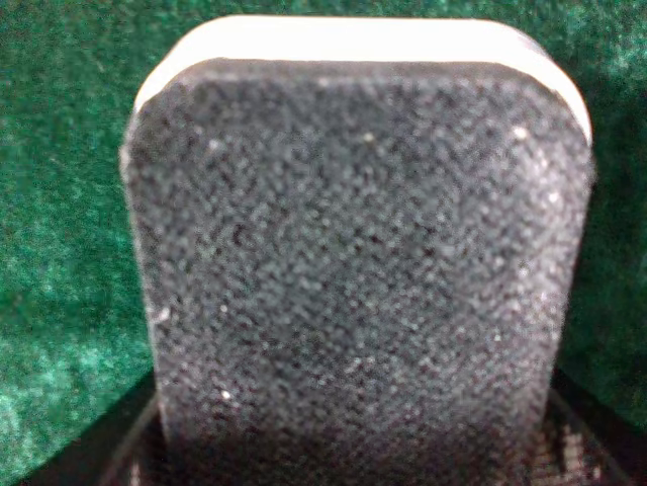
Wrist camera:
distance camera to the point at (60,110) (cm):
14.7
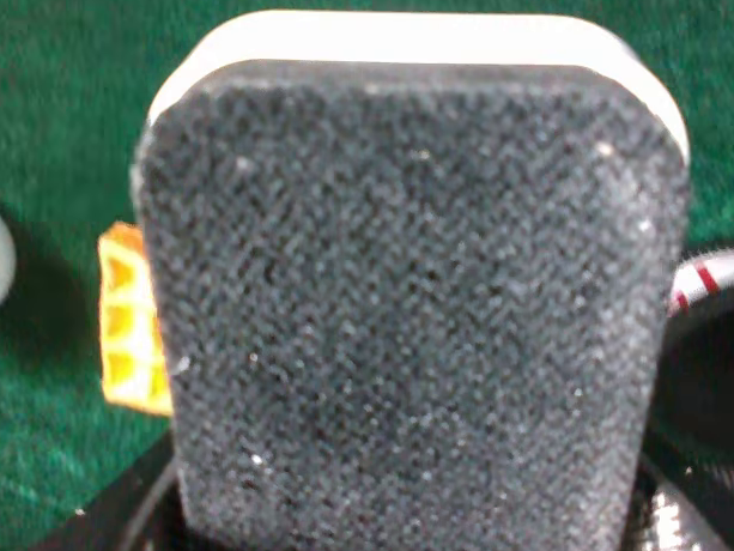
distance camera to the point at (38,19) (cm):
32.5
